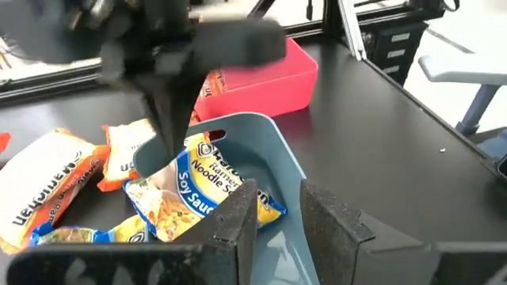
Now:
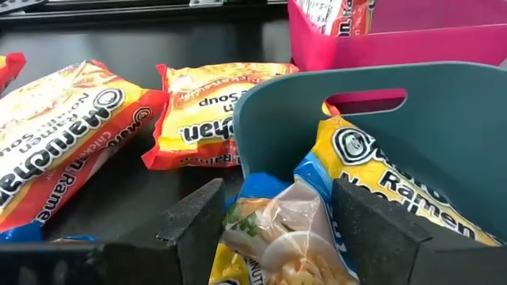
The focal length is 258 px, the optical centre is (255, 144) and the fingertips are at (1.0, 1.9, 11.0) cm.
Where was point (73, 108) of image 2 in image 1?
[53, 165]
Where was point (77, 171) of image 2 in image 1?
[61, 200]
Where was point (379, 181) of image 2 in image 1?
[209, 166]
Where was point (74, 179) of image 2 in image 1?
[60, 205]
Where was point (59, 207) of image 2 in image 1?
[54, 222]
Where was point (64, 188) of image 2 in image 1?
[55, 211]
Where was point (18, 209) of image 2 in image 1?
[32, 226]
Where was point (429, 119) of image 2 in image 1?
[246, 138]
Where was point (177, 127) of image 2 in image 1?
[116, 165]
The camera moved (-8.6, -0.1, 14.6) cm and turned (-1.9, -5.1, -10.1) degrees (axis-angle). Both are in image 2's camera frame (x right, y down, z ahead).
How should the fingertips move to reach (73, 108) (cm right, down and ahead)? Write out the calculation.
Match in image 1: (53, 165)
Lens distortion: small
With the camera's turn undone = (53, 165) rotated by (1.9, 5.1, 10.1) degrees = (88, 124)
Parallax in y = 124 - 108 = 16 px
Pixels from centre = 124 - 144 = -20 px
Depth = (focal length * move down - pixels from centre * move ahead) / parallax = (258 * (-0.1) - (-20) * 14.6) / 16 = (-25.8 - (-292)) / 16 = 266.2 / 16 = 16.6 cm
Right of the camera ≈ -11.9 cm
Down from the camera ≈ -2.4 cm
From the fingertips = (right, down, depth) - fingertips = (-11.9, -2.4, 16.6) - (1.0, 1.9, 11.0) = (-12.9, -4.3, 5.6) cm
Is that point where the fingertips would close? no
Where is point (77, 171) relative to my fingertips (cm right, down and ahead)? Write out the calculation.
Match in image 1: (61, 200)
Lens distortion: small, but the shift is too small to rely on once the turn is undone
Depth ≈ 17.1 cm
Right of the camera ≈ -12.0 cm
Down from the camera ≈ 1.8 cm
From the fingertips = (right, down, depth) - fingertips = (-12.0, 1.8, 17.1) - (1.0, 1.9, 11.0) = (-13.0, -0.1, 6.1) cm
Is that point where the fingertips would close? no
